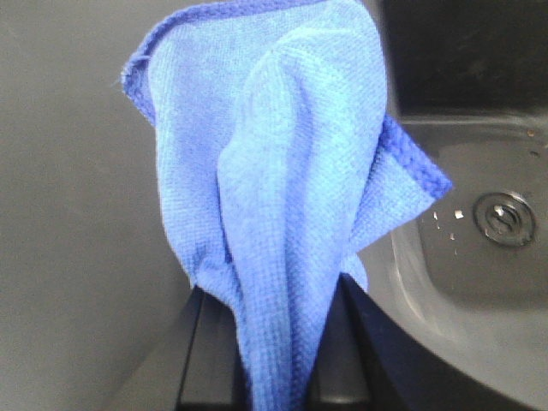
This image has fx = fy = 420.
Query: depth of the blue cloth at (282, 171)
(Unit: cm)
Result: ~10.1 centimeters
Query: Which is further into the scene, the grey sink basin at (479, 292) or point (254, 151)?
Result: the grey sink basin at (479, 292)
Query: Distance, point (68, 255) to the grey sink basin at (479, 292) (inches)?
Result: ~22.2 inches
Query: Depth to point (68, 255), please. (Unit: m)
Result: ~0.341 meters
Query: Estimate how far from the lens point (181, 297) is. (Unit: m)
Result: ~0.327 meters
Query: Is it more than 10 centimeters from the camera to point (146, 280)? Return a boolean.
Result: true
